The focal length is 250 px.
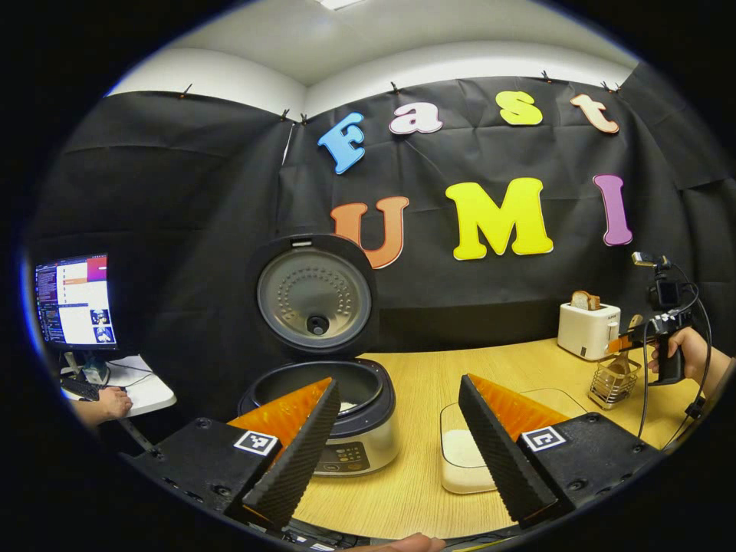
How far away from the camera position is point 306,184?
957 mm

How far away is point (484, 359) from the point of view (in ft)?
1.971

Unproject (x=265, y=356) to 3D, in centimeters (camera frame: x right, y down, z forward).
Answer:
(-43.0, 36.6, 89.0)

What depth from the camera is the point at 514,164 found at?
0.608 meters

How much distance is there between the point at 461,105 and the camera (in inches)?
26.39

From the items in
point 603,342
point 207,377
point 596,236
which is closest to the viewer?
point 603,342

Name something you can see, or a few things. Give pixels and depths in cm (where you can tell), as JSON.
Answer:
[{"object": "monitor", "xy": [73, 307]}, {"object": "rice cooker", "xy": [362, 429], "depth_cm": 20.2}, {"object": "wire chopstick holder", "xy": [612, 383]}]

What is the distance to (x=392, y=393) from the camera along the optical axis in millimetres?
278

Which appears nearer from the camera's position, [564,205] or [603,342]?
[603,342]

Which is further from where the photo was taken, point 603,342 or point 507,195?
point 507,195

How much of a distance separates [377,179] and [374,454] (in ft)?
2.950

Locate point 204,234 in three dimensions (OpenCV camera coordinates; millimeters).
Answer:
(-628, -176, 760)

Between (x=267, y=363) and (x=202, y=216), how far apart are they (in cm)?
70.5

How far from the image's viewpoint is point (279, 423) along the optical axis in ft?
0.284

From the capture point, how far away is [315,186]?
0.948 m

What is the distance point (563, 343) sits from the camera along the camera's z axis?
20.16 inches

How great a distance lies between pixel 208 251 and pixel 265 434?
0.913m

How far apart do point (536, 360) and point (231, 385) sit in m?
1.050
